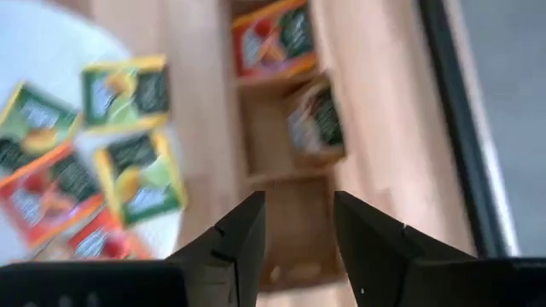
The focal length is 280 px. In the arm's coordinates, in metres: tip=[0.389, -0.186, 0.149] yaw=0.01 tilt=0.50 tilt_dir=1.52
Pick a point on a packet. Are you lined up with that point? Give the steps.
Packet: at (125, 89)
Where the gripper would land: (284, 196)
Gap right in the picture ≈ -0.149 m
Gap up in the picture ≈ 0.099 m
Picture right, in the arm's axes = (cos(yaw), sin(yaw)) = (cos(0.01), sin(0.01)) = (1.000, 0.010)
Picture up, in the arm's axes = (-sin(yaw), cos(yaw)) = (-0.010, 1.000)
Move = gap right × picture right + gap up × picture up = -0.149 × (1.000, 0.010) + 0.099 × (-0.010, 1.000) = (-0.150, 0.098) m
New position = tip + move = (0.389, -0.186) + (-0.150, 0.098) = (0.239, -0.088) m
Distance to move = √((-0.150)² + 0.098²) = 0.179 m
Lined up (within 0.02 m)? 0.179 ≥ 0.02, so no
